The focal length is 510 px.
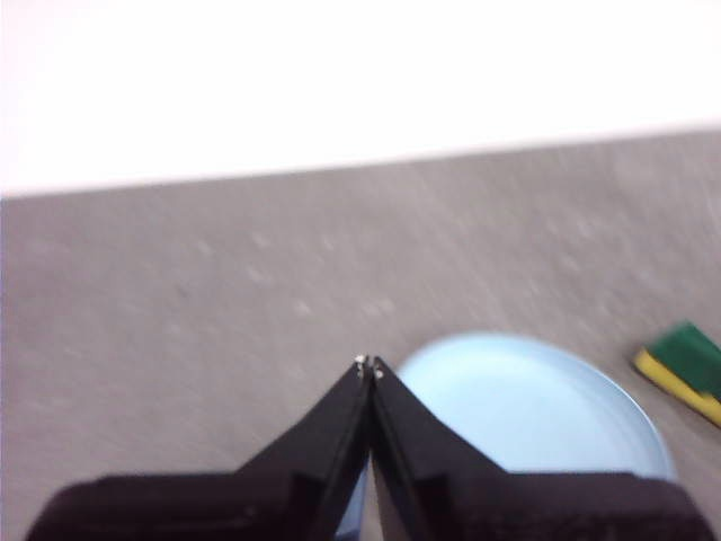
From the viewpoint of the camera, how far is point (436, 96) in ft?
2.614

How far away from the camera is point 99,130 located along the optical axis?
26.82 inches

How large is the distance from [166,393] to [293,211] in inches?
13.00

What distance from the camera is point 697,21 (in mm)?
842

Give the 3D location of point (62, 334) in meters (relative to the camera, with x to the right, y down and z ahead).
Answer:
(-0.285, 0.058, 0.477)

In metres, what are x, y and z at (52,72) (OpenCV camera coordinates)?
(-0.388, -0.243, 0.628)

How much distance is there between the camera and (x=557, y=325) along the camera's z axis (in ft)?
1.692

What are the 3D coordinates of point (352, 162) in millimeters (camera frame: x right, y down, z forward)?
(-27, -173, 816)

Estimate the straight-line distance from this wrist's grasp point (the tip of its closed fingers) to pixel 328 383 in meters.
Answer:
0.325

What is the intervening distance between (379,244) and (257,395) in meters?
0.268

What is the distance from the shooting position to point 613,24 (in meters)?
0.807

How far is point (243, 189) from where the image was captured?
738 mm

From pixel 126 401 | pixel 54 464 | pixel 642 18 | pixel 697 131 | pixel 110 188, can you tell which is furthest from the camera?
pixel 697 131

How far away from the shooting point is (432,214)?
697mm

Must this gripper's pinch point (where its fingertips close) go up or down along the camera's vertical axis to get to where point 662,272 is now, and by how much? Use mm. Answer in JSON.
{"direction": "up", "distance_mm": 29}

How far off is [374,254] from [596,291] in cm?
25.2

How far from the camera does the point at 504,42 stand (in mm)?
776

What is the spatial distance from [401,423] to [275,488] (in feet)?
0.140

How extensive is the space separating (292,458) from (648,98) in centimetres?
103.5

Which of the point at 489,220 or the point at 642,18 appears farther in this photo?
the point at 642,18

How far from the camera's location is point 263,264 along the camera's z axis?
586mm

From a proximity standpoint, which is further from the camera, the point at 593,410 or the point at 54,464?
the point at 593,410

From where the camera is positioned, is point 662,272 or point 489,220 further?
point 489,220

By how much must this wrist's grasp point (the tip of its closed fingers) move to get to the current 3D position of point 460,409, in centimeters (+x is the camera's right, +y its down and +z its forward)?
(7.3, 8.2, 29.1)

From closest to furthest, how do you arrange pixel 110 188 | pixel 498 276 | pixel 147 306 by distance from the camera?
pixel 147 306
pixel 498 276
pixel 110 188

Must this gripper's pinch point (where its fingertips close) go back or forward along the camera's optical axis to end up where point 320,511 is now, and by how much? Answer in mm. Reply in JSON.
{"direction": "back", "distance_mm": 53}

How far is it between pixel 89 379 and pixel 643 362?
47.9 cm
